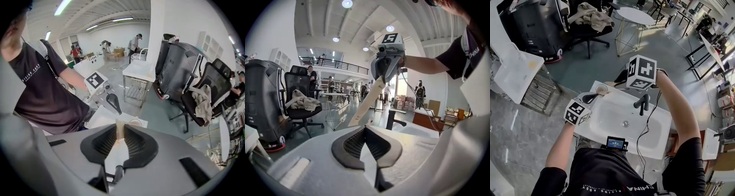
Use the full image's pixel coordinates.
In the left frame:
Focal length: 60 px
(1) Roughly how far is the pack at <120, 132> from the point at <142, 59> in the actual scene?
(A) 2535 millimeters (B) 3933 millimeters (C) 1633 millimeters
Solution: C
(2) Let me check the distance from the point at <106, 71> to the point at <119, 101>.
(A) 3029 millimeters (B) 1819 millimeters (C) 655 millimeters (D) 1092 millimeters
Solution: B
(3) Please determine how far apart the point at <120, 130> and the point at <89, 124> are.
(A) 397 millimeters (B) 650 millimeters (C) 243 millimeters (D) 1062 millimeters
Solution: A
(4) distance from the point at <164, 116> to the point at <142, 100>?
(A) 1655 millimeters (B) 280 millimeters (C) 915 millimeters (D) 506 millimeters
Solution: D
(5) Which sits in front relative to the camera, the point at <120, 130> or the point at <142, 100>?
(A) the point at <120, 130> (B) the point at <142, 100>
Solution: A
(6) Judge whether the pack at <120, 132> lies more than 200 millimeters away from the camera.
(A) No (B) Yes
Solution: A
